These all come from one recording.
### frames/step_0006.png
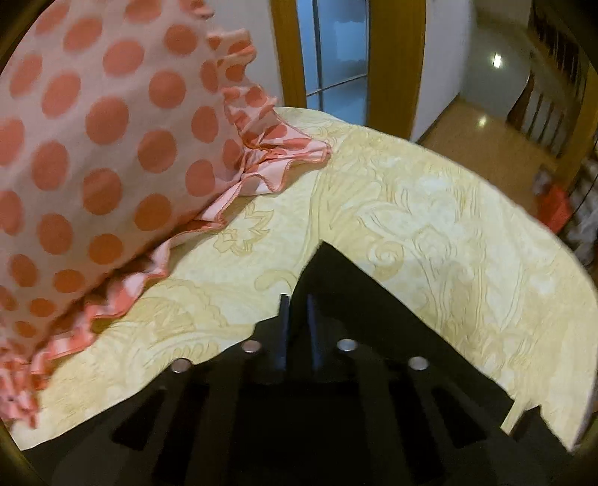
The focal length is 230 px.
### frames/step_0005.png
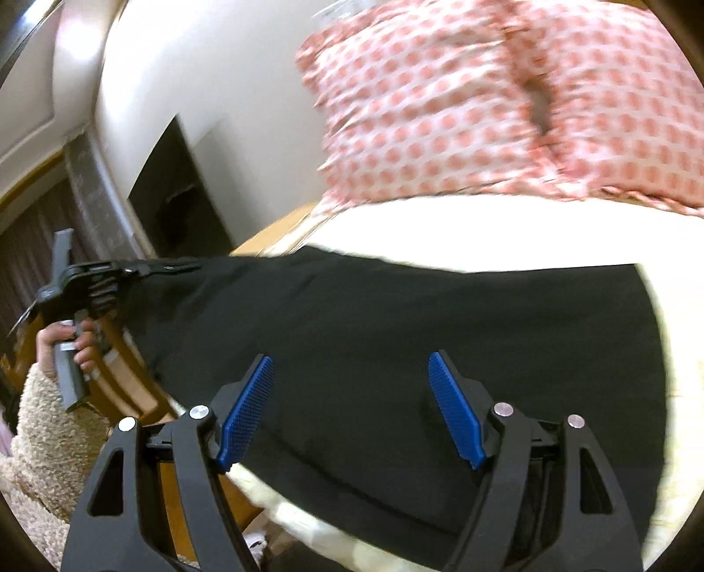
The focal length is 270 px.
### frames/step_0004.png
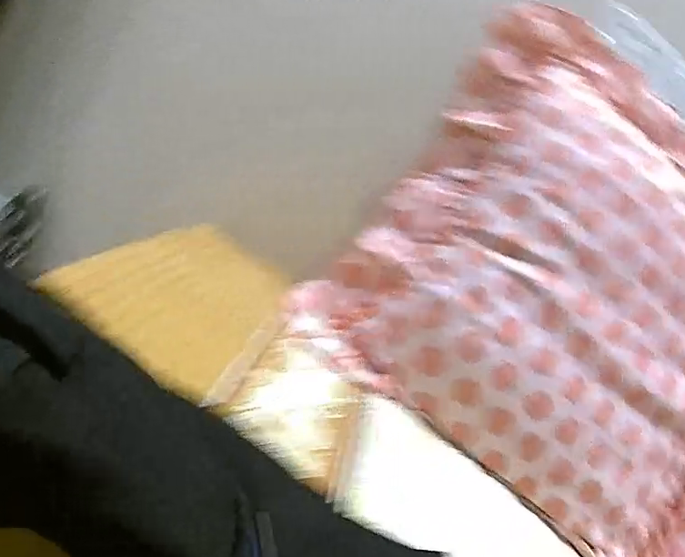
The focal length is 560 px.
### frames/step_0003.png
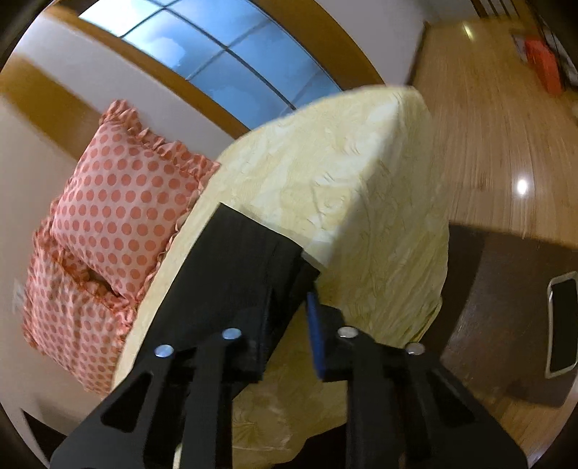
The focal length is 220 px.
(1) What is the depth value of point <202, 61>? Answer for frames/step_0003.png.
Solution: ~0.805 m
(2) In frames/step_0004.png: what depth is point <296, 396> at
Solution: ~0.399 m
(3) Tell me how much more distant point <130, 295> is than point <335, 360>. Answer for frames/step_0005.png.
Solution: ~0.081 m
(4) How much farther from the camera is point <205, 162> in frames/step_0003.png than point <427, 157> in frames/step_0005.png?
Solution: 0.128 m
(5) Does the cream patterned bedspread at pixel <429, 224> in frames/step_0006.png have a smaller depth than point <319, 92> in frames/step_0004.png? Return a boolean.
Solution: True
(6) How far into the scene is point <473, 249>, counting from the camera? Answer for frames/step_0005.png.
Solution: ~0.272 m
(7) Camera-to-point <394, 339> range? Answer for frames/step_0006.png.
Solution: ~0.099 m
